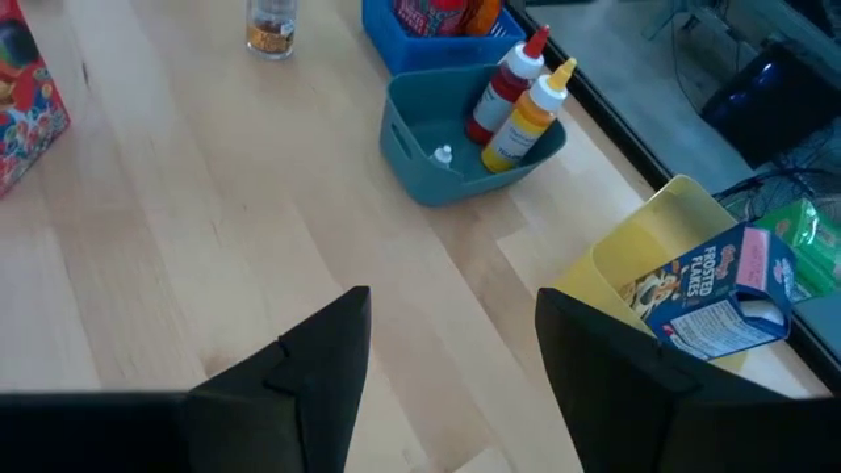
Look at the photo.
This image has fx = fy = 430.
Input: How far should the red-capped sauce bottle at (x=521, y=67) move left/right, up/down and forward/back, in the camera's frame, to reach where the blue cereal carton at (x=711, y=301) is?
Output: 91 millimetres to the right, 178 millimetres down, 98 millimetres back
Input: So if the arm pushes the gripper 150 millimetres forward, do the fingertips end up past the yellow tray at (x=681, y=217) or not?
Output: no
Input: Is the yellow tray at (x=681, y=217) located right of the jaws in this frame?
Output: yes
